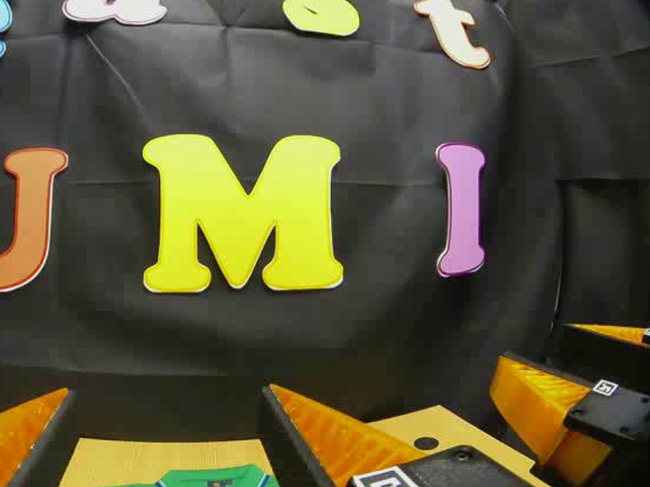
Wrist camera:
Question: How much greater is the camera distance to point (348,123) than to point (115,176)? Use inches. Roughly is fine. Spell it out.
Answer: six inches

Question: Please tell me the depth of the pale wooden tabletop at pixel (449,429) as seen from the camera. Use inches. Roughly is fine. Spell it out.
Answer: twenty-six inches

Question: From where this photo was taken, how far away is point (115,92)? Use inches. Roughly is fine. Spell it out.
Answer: nineteen inches

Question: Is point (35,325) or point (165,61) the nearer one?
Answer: point (35,325)

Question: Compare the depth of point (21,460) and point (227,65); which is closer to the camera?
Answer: point (21,460)

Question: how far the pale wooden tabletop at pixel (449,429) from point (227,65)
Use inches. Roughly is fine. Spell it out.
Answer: thirty-five inches

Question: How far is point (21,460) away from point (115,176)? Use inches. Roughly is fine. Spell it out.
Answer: twenty-one inches

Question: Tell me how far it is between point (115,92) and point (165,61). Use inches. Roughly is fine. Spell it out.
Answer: four inches

